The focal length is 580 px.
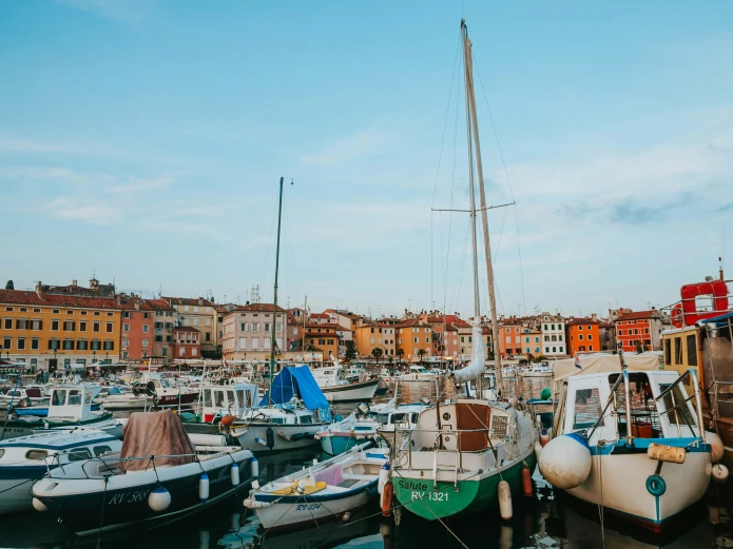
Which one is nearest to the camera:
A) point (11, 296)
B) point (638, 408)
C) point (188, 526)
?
point (188, 526)

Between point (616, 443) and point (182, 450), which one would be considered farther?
point (182, 450)

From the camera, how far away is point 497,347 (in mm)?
19097

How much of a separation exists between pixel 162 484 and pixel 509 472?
773 centimetres

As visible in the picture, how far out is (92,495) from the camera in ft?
38.3

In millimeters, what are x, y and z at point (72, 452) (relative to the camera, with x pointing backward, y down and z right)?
(-14265, 4379, -7219)

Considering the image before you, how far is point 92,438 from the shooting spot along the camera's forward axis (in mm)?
15194

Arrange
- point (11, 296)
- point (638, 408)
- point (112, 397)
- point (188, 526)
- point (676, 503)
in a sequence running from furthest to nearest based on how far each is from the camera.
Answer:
1. point (11, 296)
2. point (112, 397)
3. point (638, 408)
4. point (188, 526)
5. point (676, 503)

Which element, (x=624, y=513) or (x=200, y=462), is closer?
(x=624, y=513)

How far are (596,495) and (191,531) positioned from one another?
900cm

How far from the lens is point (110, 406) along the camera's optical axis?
3871cm

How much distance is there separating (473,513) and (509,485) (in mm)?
1173

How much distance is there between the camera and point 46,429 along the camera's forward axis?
22911mm

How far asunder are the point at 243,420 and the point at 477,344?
10.7 meters

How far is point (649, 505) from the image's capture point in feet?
35.5

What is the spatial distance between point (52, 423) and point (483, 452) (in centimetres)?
2039

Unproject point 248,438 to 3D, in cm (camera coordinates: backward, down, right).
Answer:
(-2263, 644, -461)

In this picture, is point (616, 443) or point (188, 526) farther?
point (188, 526)

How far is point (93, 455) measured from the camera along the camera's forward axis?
14.7 m

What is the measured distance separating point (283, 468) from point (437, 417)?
10236mm

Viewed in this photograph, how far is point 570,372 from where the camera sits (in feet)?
62.0

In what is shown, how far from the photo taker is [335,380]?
5407cm

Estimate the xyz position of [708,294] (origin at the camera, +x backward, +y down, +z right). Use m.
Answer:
(-19.57, 0.69, 11.69)
